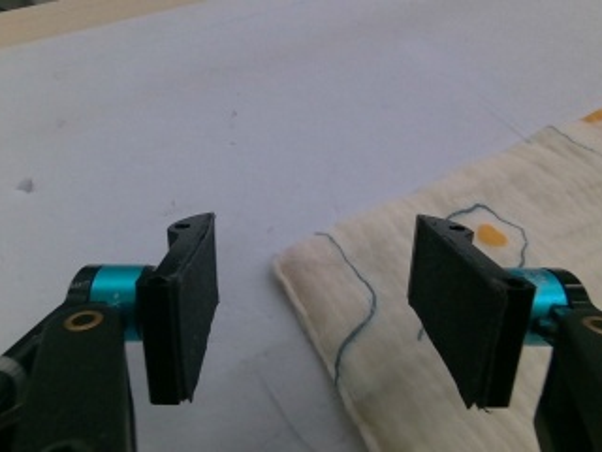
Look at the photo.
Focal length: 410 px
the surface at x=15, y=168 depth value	14.7 cm
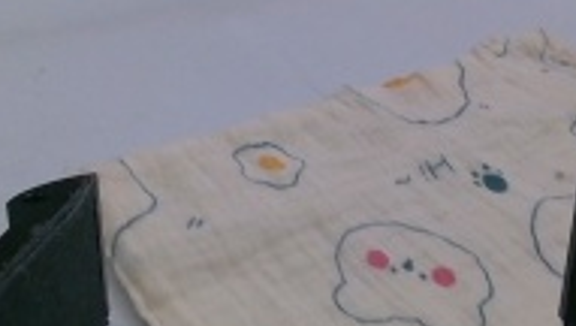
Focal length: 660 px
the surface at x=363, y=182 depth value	25.6 cm
